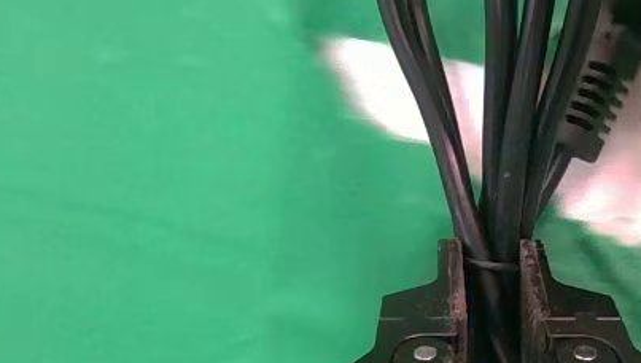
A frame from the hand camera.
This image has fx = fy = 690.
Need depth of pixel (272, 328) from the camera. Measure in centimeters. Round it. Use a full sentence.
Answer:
In camera coordinates, pixel (272, 328) has a depth of 23cm.
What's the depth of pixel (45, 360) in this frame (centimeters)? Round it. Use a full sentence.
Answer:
From the viewpoint of this photo, pixel (45, 360) is 28cm away.
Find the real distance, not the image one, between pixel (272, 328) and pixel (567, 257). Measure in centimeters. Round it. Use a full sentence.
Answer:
Pixel (272, 328) and pixel (567, 257) are 10cm apart.
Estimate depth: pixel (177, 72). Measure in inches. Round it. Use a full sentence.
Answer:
Pixel (177, 72) lies at roughly 10in from the camera.
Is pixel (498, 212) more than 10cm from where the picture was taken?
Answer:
yes
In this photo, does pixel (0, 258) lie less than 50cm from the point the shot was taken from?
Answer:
yes
